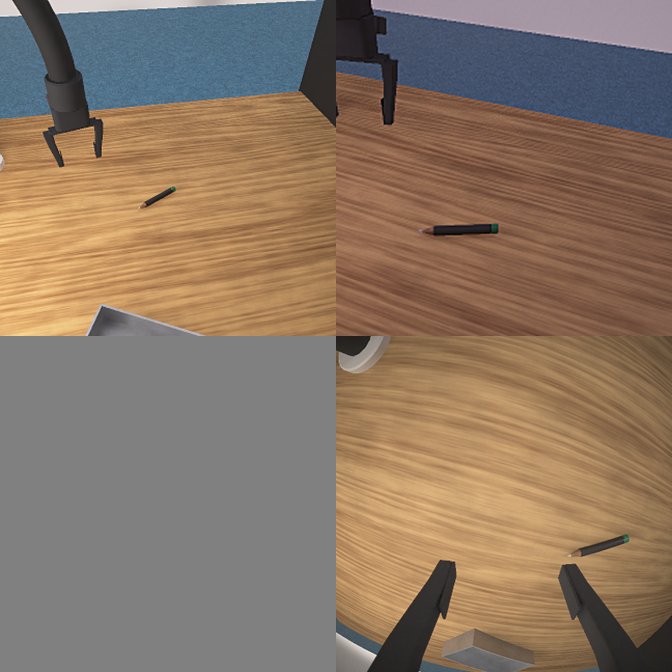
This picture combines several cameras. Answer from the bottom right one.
sideways offset of the marker from fingertips:
Right: 14.3 cm
the marker z distance from camera:
24.1 cm
